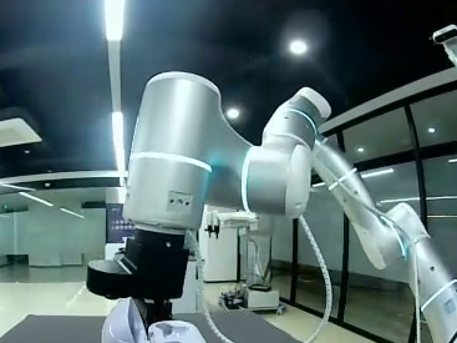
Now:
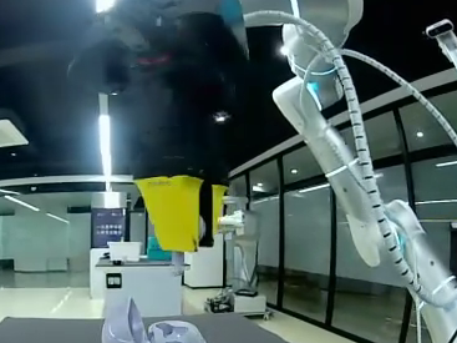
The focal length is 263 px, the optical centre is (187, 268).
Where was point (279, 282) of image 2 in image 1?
[293, 277]
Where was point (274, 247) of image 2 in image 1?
[288, 242]
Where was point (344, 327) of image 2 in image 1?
[355, 323]
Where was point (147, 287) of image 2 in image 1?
hidden
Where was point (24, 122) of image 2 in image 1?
[37, 121]
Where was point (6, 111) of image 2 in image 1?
[19, 110]
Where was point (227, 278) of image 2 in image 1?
[241, 273]
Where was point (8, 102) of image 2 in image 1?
[20, 101]
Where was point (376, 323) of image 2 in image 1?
[388, 319]
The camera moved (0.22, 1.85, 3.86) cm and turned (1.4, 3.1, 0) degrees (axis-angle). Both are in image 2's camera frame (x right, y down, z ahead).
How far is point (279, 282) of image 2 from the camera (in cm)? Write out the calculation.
Match in image 1: (293, 277)
Lens distortion: too large to triangulate
Estimated depth ~ 338.9 cm
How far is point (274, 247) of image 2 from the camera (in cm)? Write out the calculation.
Match in image 1: (288, 242)
Lens distortion: too large to triangulate
Estimated depth ~ 351.9 cm
